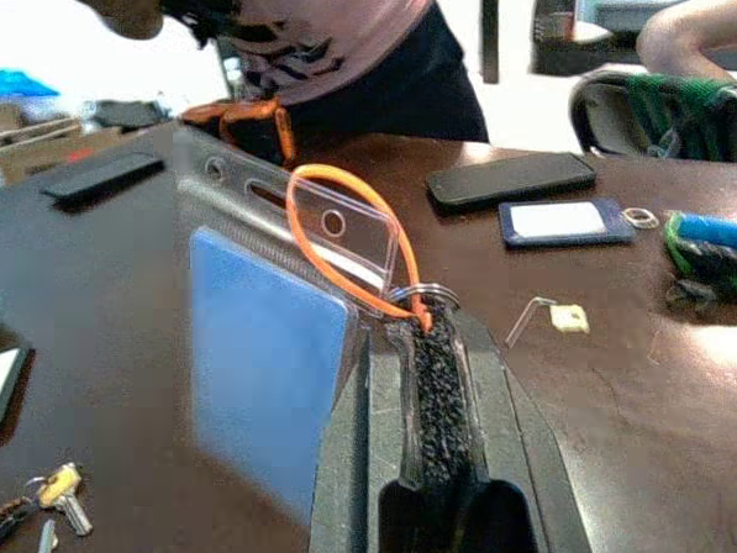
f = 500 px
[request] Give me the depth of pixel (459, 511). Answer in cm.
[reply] I'd estimate 7.0 centimetres.
